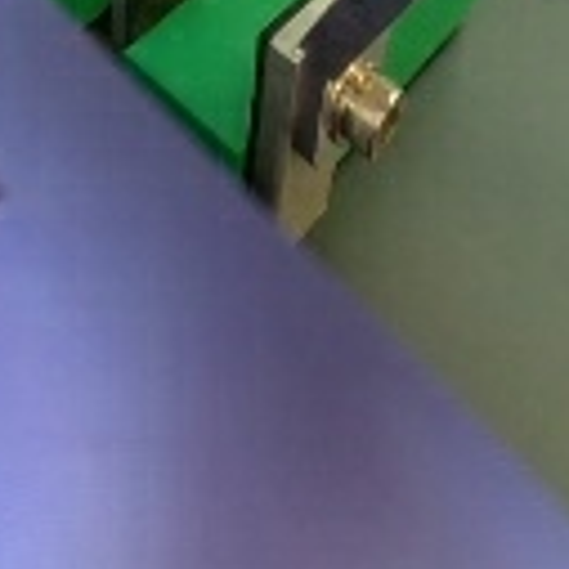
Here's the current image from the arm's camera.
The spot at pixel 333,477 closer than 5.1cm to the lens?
No
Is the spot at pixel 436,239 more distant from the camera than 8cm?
Yes
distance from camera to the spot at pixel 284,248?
~8.8cm
